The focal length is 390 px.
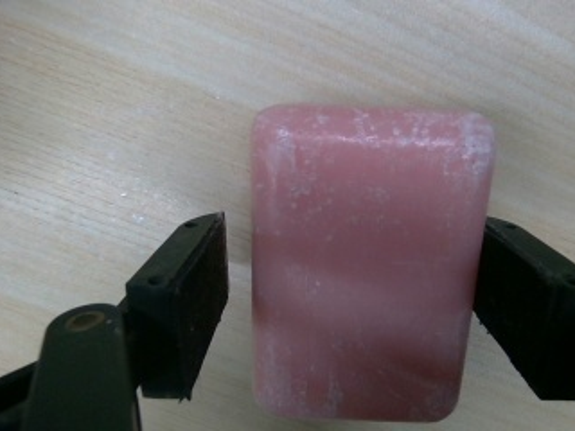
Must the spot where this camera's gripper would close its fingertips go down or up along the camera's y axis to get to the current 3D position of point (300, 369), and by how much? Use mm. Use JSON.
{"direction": "down", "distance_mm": 26}

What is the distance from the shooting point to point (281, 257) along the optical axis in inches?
3.04

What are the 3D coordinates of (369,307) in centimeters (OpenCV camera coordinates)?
(1.7, 1.9, 7.8)

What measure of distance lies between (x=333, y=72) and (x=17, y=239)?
4.28 inches

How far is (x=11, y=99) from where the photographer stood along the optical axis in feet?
0.380

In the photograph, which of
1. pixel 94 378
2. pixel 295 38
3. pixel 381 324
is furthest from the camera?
pixel 295 38

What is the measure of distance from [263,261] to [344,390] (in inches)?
1.31

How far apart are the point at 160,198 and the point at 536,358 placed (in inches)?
4.00

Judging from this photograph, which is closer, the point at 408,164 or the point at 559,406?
the point at 408,164

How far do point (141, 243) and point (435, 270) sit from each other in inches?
3.44

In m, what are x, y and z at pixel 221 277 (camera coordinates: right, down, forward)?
(-0.015, 0.014, 0.091)

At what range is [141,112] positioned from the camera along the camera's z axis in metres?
0.113

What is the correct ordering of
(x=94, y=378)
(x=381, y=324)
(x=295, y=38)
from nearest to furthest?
(x=94, y=378) → (x=381, y=324) → (x=295, y=38)

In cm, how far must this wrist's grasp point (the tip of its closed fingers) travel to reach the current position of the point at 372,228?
3.8

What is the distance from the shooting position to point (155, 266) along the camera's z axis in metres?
0.072

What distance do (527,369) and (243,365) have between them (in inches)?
3.37

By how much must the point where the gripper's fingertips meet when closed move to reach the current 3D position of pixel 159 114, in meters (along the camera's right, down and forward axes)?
(-0.052, -0.035, 0.001)

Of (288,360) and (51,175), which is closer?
(288,360)

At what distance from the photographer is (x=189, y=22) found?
106 mm

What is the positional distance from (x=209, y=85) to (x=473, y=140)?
72mm

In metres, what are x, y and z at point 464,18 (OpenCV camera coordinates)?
(0.047, -0.052, 0.100)

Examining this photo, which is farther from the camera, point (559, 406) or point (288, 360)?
point (559, 406)

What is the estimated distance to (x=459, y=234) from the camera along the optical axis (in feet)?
0.238

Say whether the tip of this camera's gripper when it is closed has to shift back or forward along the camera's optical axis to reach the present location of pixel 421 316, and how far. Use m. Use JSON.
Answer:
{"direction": "back", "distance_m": 0.034}

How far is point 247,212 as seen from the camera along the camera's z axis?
0.117 meters

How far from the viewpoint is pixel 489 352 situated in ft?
0.393

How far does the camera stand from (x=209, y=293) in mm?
82
